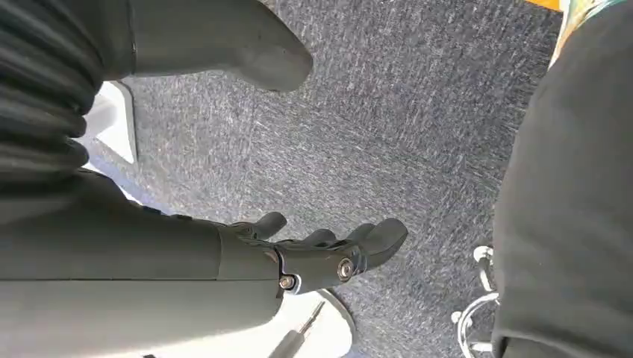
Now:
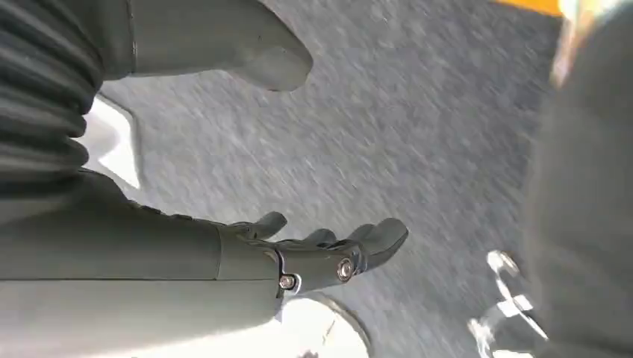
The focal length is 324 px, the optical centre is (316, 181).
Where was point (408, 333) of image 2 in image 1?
[392, 320]
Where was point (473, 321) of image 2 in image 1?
[457, 313]
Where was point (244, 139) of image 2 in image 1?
[239, 120]
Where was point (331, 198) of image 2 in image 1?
[322, 184]
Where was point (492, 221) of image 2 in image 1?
[478, 214]
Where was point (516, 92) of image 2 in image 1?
[509, 86]
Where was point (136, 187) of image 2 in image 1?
[131, 162]
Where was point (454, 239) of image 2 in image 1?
[441, 230]
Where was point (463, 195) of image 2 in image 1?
[452, 187]
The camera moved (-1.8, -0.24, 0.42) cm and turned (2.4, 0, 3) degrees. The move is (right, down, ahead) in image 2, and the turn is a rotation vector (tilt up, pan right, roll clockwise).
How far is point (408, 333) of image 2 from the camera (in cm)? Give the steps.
Same point in image 1: (392, 320)
Lens distortion: small
Corrected for the turn = (392, 320) rotated by (-2.4, 0, -3) degrees = (401, 332)
Parallax in x = 401 - 408 = -7 px, too small to triangulate
Depth by eye ~ 82.8 cm
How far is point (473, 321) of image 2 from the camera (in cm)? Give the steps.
Same point in image 1: (457, 313)
Lens distortion: small
Corrected for the turn = (457, 313) rotated by (-2.4, 0, -3) degrees = (467, 321)
Parallax in x = 467 - 473 = -6 px, too small to triangulate
Depth by eye ~ 70.8 cm
